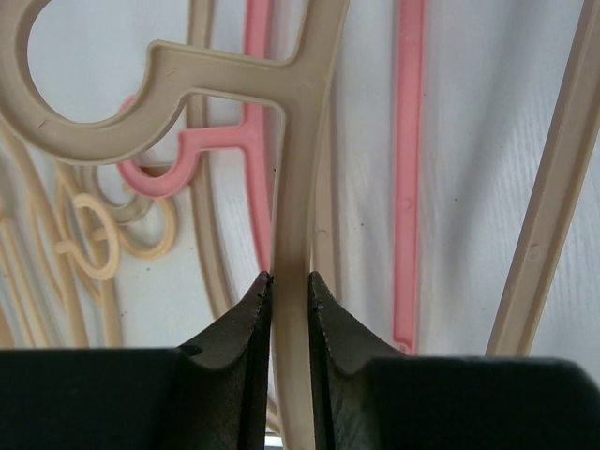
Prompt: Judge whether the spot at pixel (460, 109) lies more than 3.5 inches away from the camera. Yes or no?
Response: yes

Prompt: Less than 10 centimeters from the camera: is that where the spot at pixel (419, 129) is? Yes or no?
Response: no

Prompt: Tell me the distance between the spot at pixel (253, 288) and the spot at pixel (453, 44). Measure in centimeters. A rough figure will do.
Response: 18 centimeters

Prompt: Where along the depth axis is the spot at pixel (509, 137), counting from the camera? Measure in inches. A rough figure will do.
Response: 8 inches

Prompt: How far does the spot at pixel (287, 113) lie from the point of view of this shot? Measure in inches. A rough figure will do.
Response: 5 inches

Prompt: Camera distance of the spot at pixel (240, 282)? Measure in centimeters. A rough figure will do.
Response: 28 centimeters

